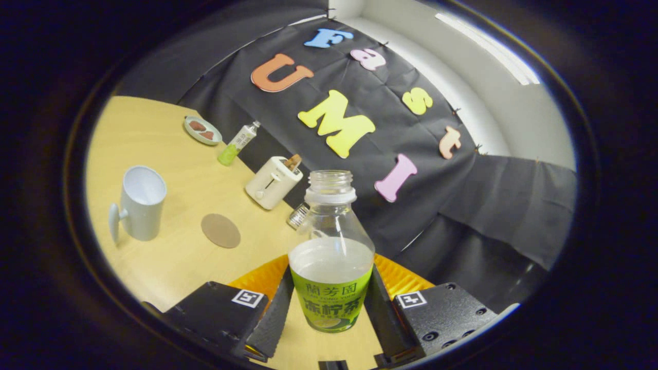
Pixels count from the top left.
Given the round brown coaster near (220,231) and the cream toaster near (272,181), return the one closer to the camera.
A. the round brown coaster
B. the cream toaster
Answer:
A
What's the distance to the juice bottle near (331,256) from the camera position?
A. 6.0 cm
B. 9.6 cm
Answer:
B
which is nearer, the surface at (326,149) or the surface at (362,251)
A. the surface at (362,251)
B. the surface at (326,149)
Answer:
A
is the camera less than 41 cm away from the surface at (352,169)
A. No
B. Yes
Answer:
A
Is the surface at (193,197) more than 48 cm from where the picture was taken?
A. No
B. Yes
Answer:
A
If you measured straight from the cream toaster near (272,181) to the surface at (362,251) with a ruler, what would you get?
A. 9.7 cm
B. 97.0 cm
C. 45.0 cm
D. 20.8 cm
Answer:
C
